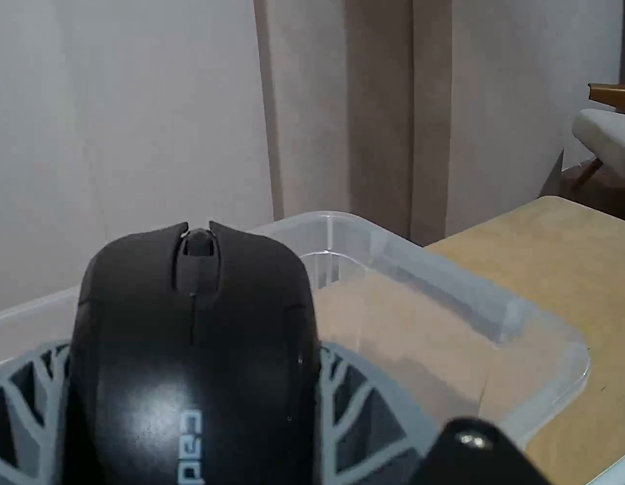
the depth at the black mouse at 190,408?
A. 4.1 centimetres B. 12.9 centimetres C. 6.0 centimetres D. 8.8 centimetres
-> D. 8.8 centimetres
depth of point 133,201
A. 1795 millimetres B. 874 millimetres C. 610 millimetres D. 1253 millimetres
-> D. 1253 millimetres
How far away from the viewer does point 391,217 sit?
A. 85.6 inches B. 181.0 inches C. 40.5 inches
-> A. 85.6 inches
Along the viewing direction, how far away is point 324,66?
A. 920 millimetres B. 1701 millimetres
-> B. 1701 millimetres
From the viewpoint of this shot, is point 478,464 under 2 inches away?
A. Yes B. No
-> B. No
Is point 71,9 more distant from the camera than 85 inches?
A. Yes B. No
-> B. No
